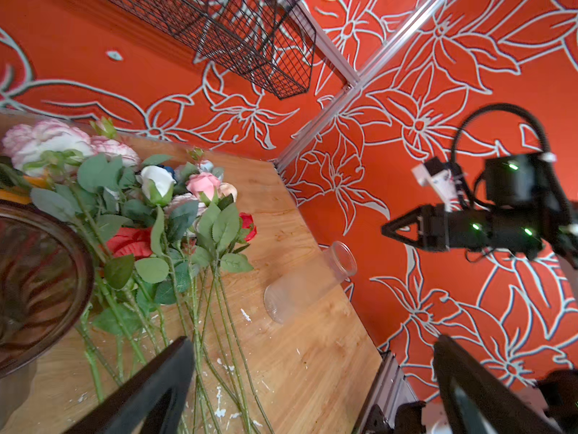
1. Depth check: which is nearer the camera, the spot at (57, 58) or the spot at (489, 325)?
the spot at (57, 58)
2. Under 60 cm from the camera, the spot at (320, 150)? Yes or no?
no
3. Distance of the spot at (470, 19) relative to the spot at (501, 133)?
30.3 cm
